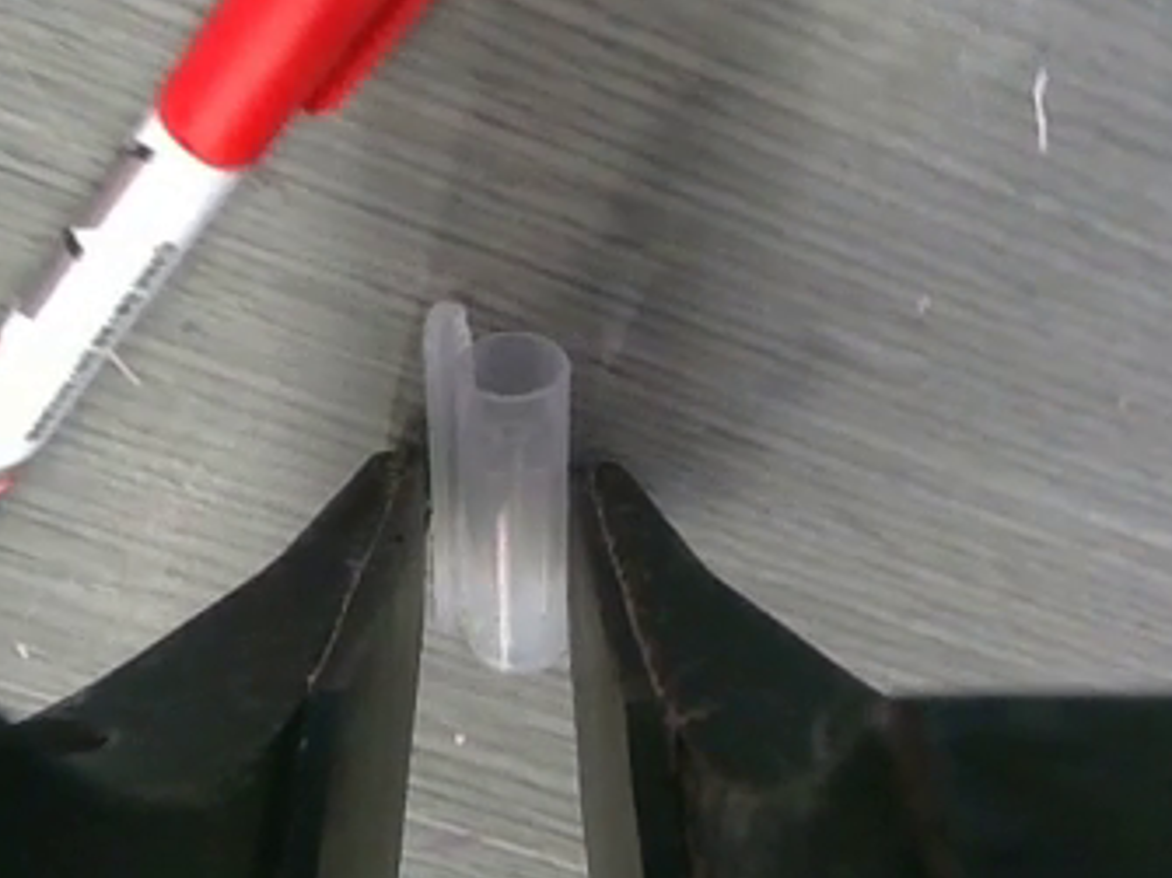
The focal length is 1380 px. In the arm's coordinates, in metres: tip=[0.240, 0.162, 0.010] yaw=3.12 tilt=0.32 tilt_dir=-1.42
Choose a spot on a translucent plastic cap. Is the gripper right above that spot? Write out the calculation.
Translucent plastic cap: at (498, 393)
Where the gripper would land: (493, 484)
Error right in the picture ≈ 0.002 m
Error up in the picture ≈ 0.014 m
Picture right, in the arm's axes = (cos(yaw), sin(yaw)) = (cos(3.12), sin(3.12)) = (-1.000, 0.022)
Picture up, in the arm's axes = (-sin(yaw), cos(yaw)) = (-0.022, -1.000)
Move = error right · picture right + error up · picture up = 0.002 · (-1.000, 0.022) + 0.014 · (-0.022, -1.000) = (-0.002, -0.014) m
New position = tip + move = (0.240, 0.162) + (-0.002, -0.014) = (0.238, 0.148) m
Length of the move = √((-0.002)² + (-0.014)²) = 0.014 m
Lined up (within 0.02 m)? 0.014 < 0.02, so yes
